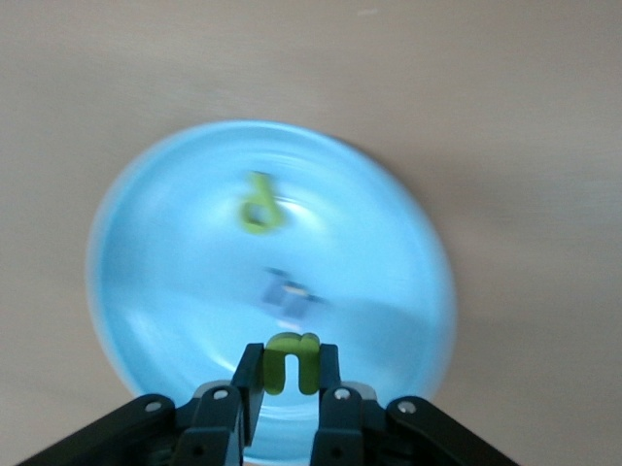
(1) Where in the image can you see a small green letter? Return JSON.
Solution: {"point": [276, 369]}
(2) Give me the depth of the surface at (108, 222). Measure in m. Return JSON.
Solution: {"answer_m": 0.218}
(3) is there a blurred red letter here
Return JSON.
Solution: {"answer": false}
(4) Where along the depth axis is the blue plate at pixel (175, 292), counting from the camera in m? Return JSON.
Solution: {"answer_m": 0.237}
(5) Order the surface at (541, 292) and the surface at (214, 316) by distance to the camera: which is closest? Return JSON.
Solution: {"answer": "surface at (541, 292)"}
